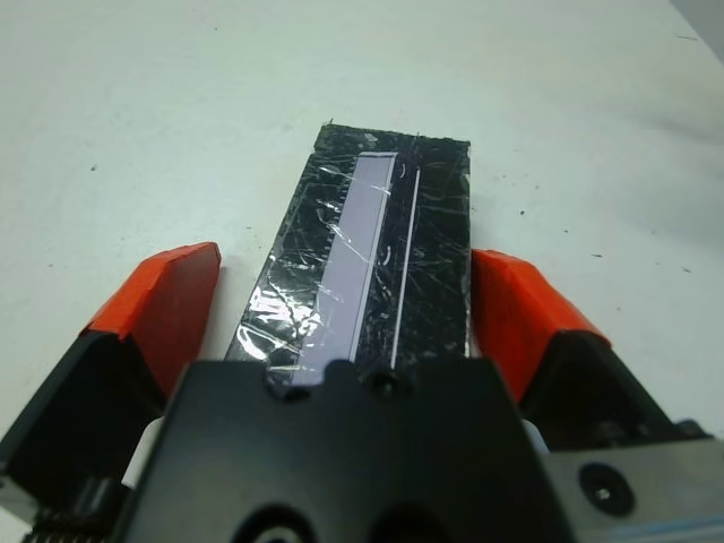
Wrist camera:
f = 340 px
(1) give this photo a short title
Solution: gripper reaching around a dark box
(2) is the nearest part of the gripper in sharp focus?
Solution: no, it's a bit blurry
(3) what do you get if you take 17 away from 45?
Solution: you get 28.
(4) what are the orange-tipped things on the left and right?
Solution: they're the fingers of a gripper.
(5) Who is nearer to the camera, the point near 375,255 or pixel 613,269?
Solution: point near 375,255
